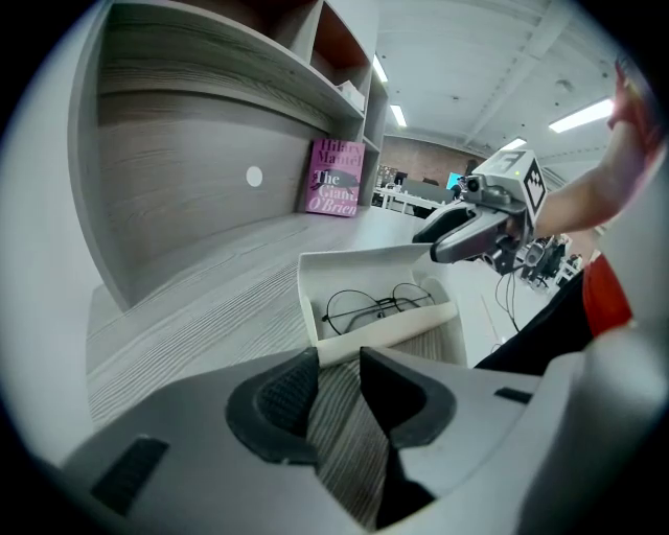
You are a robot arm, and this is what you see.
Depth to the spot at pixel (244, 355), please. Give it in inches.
4.1 in

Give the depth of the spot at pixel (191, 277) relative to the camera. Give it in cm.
16.7 cm

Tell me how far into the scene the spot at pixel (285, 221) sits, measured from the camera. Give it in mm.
406 mm

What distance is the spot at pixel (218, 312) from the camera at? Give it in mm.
133 mm

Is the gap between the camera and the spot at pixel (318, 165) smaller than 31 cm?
no

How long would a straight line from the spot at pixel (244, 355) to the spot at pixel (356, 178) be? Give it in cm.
52.1 cm

